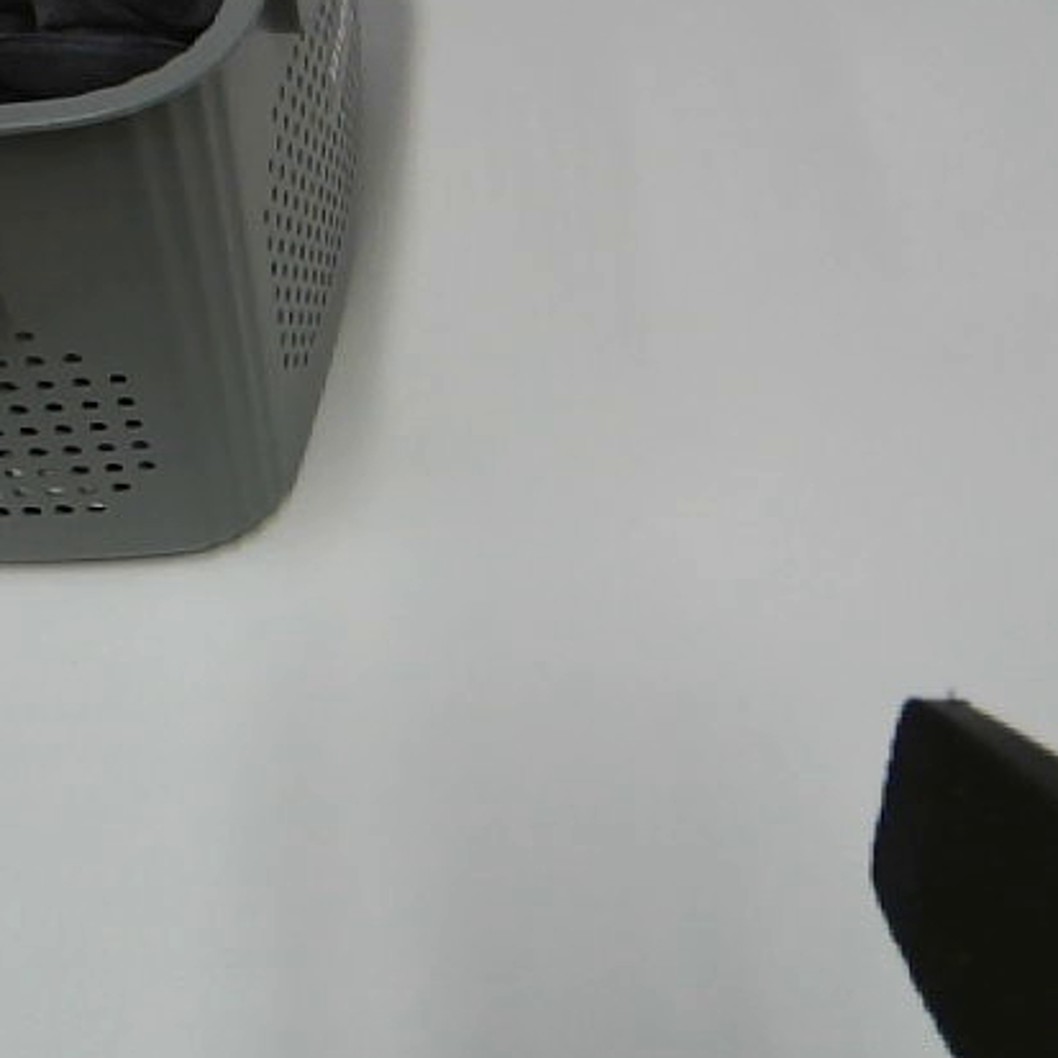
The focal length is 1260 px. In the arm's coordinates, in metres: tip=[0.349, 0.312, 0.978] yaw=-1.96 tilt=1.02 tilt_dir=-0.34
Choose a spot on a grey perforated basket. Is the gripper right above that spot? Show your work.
Grey perforated basket: pixel (32, 390)
Spot straight below the gripper: below the image
Offset right in the image ≈ -0.107 m
Offset up in the image ≈ 0.188 m
Image right, in the arm's axes = (cos(yaw), sin(yaw)) = (cos(-1.96), sin(-1.96)) = (-0.379, -0.925)
Image up, in the arm's axes = (-sin(yaw), cos(yaw)) = (0.925, -0.379)
Move = offset right × image right + offset up × image up = -0.107 × (-0.379, -0.925) + 0.188 × (0.925, -0.379) = (0.214, 0.028) m
New position = tip + move = (0.349, 0.312) + (0.214, 0.028) = (0.563, 0.340) m
Length of the move = √(0.214² + 0.028²) = 0.216 m
Lined up (within 0.02 m)? 0.216 ≥ 0.02, so no
